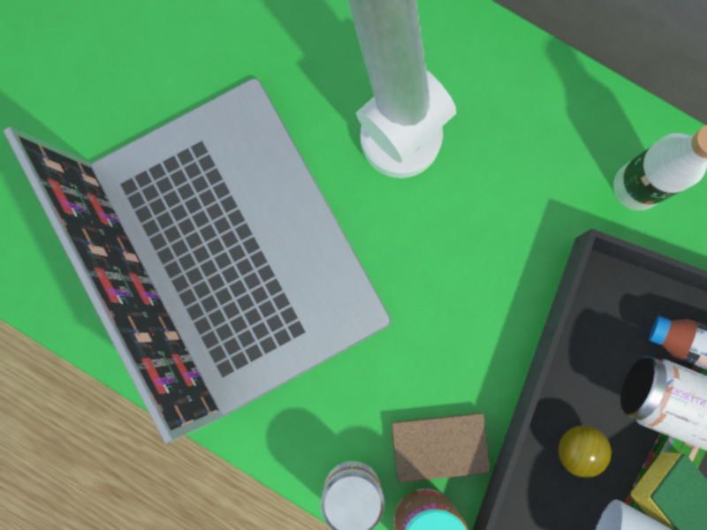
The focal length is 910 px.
- What is the distance between the camera and the box at (x=440, y=447)? Measure in millimeters. Digits only.
= 1047
- Let me know the depth of point (x=302, y=225). Measure in millimeters. Digits only.
= 1088
- Can you measure the jar at (x=667, y=399) to the box at (x=440, y=447)? Measure in millimeters. Digits only.
= 257
